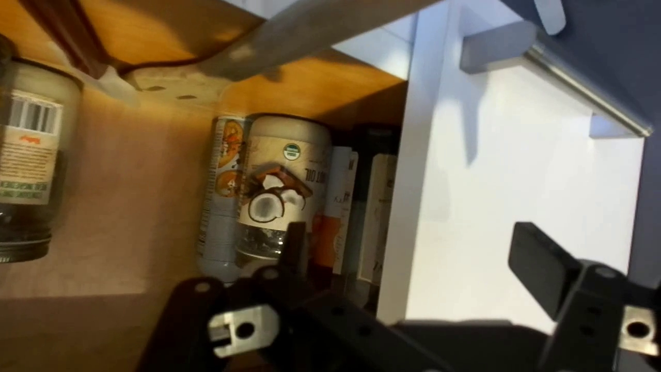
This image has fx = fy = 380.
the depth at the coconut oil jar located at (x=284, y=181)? 309 mm
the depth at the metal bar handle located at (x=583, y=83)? 197 mm
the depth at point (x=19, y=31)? 199 mm
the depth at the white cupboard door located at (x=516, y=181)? 227 mm
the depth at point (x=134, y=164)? 356 mm
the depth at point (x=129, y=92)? 233 mm
